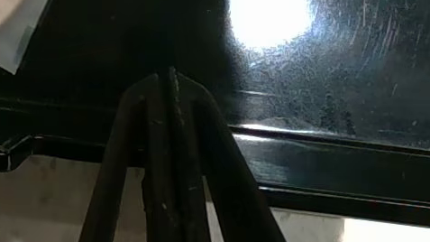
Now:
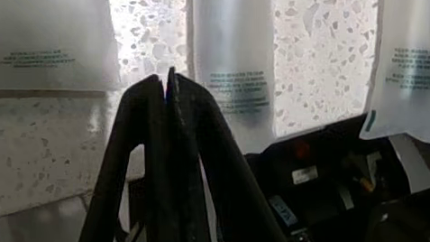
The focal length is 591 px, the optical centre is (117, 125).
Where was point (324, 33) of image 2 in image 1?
out of view
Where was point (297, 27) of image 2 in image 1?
out of view
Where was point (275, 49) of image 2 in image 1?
out of view
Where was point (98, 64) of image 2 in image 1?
out of view
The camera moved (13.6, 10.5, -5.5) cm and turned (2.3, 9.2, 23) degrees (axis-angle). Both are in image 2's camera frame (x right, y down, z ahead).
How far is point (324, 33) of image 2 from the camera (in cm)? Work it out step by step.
In image 1: out of view, so can't triangulate
Depth by eye ≈ 25.8 cm
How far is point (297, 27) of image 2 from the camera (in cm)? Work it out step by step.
In image 1: out of view, so can't triangulate
Depth by eye ≈ 25.7 cm
